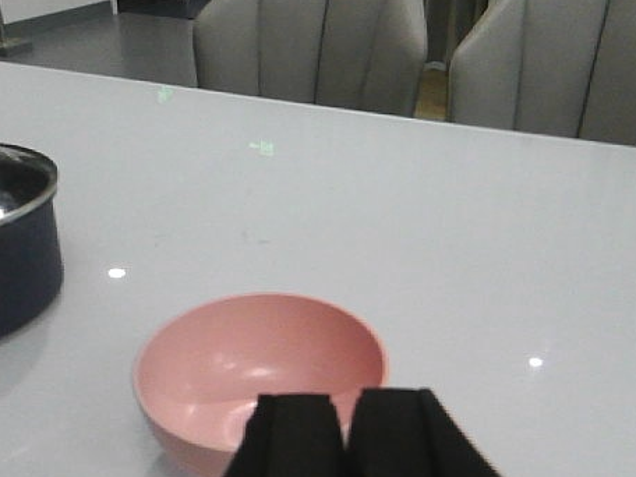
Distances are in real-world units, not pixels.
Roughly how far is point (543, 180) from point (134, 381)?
0.54 m

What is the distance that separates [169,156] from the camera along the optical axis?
2.556 ft

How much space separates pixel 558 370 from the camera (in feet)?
1.52

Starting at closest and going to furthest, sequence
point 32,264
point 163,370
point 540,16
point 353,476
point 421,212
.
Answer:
point 353,476 → point 163,370 → point 32,264 → point 421,212 → point 540,16

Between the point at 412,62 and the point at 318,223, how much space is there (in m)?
0.72

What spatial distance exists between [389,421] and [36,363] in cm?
39.9

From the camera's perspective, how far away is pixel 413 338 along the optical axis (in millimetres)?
489

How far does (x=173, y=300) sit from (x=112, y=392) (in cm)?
10.7

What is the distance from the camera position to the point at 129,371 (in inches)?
17.55

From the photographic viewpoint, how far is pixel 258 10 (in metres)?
1.42

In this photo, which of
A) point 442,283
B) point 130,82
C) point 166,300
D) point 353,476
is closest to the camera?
point 353,476

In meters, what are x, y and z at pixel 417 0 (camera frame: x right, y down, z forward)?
(0.188, -0.448, 1.309)

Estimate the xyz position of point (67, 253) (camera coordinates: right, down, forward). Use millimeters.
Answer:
(-208, 12, 577)

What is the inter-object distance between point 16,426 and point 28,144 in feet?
1.57

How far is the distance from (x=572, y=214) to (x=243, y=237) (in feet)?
1.07

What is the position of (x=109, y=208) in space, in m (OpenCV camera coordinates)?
(-0.197, -0.028, 0.656)

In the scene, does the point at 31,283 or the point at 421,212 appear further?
the point at 421,212

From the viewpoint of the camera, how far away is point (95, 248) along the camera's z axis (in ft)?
1.92

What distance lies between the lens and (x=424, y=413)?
0.11m

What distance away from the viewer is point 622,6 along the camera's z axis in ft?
3.99

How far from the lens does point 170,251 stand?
1.922 ft

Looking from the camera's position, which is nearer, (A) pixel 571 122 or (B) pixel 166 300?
(B) pixel 166 300

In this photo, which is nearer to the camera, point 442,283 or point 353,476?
point 353,476
